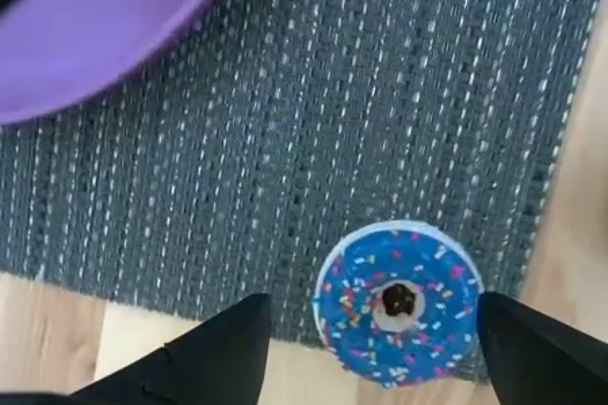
Q1. How much lateral travel brings the tool tip in line with the small blue sprinkled donut near (x=398, y=301)?
A1. right by 0.2 inches

Q2. What distance separates the small blue sprinkled donut near (x=398, y=301) from the camera?
A: 1.2 inches
B: 4.5 inches
C: 2.9 inches
D: 1.9 inches
A2. B

